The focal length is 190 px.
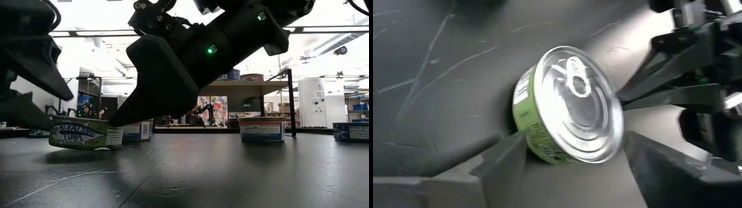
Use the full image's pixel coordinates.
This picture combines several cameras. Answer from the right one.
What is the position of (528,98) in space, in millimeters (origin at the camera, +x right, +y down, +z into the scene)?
(-19, -5, 117)

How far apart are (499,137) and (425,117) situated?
0.146ft

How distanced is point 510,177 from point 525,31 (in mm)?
127

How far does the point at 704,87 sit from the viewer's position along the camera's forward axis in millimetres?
154

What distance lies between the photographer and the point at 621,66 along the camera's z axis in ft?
0.80

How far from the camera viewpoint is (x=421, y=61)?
0.11 metres

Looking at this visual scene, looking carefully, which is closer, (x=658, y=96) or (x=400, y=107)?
(x=400, y=107)

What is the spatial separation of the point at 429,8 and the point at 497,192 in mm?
123

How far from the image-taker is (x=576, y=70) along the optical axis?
145mm

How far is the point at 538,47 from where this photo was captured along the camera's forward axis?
0.549 feet

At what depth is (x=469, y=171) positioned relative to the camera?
60mm

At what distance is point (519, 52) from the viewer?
154 millimetres

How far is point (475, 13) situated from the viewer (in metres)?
0.14

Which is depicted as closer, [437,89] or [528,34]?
[437,89]

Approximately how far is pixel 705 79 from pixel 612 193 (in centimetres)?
13.2

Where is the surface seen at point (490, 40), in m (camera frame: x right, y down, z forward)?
(-0.052, -0.049, 0.140)

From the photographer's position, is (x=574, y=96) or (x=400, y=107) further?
(x=574, y=96)
